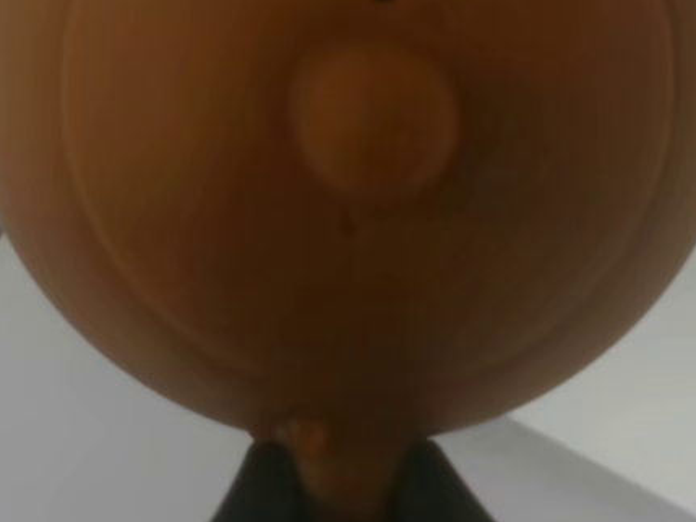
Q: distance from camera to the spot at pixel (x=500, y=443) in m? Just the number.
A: 0.310
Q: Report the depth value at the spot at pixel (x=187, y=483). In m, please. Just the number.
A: 0.306
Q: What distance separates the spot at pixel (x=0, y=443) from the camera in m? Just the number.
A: 0.281
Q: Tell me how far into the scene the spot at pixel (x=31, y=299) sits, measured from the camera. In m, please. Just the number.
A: 0.287
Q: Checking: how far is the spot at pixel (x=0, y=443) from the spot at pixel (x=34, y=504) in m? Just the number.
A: 0.020
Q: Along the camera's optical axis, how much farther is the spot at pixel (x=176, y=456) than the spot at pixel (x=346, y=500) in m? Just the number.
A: 0.199
